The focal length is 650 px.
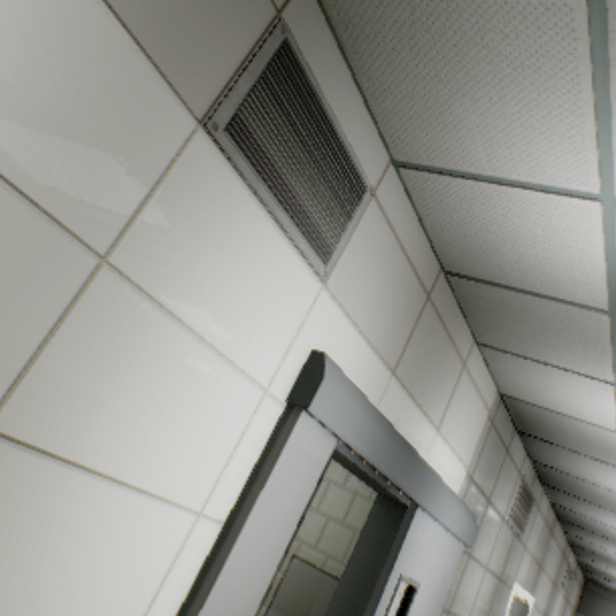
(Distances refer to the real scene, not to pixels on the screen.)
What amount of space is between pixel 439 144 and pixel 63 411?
1.71 meters

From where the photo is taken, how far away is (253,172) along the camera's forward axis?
7.28ft

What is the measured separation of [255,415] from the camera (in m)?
2.63

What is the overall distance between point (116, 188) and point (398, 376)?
221cm

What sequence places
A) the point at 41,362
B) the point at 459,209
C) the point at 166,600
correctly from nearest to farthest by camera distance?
1. the point at 41,362
2. the point at 166,600
3. the point at 459,209

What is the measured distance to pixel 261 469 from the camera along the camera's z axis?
270 centimetres

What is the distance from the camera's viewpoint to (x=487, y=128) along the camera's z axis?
2.38 meters

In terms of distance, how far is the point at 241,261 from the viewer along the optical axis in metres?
2.31

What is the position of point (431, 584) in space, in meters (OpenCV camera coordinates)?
(0.92, 1.96, 4.79)

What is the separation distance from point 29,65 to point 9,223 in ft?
1.22

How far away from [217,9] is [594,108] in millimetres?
1260

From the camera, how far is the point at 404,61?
228 cm

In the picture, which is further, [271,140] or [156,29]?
[271,140]

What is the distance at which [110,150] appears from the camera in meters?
1.77

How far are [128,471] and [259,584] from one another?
98cm

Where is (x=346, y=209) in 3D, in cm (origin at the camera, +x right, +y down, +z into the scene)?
(18, -44, 274)

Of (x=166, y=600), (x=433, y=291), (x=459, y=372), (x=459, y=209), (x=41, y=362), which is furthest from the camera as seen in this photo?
(x=459, y=372)

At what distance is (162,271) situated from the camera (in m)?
2.04

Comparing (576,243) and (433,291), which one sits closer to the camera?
(576,243)

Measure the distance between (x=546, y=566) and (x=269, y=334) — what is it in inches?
345

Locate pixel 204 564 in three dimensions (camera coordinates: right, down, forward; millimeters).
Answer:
(-367, 949, 2614)

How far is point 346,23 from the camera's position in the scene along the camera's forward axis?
7.38 ft

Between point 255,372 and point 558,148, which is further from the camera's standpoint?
point 255,372
